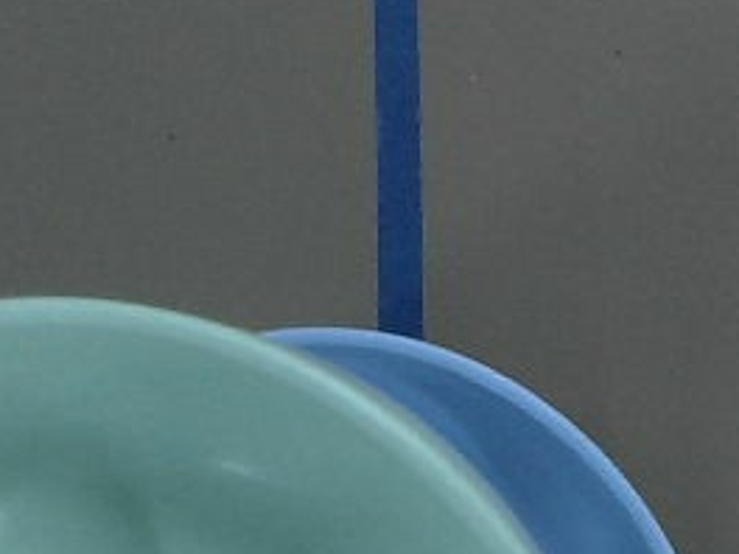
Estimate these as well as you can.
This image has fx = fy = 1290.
> Looking at this photo, is the spot at pixel (46, 387) farther from the camera than the spot at pixel (160, 155)? (yes/no)
no
> Given 20 centimetres, is the spot at pixel (720, 113) nearer the camera than that? (yes/no)
no
> Estimate the camera's range to the spot at pixel (718, 71). Spell it out.
twenty-six centimetres
> depth of the spot at pixel (586, 205)
Spell it out.
twenty-seven centimetres
> Checking: how far is the spot at pixel (71, 102) from my camera right now? Spell it out.
thirty centimetres
> How far back from the lens is the spot at pixel (687, 328)? Spell it out.
twenty-seven centimetres
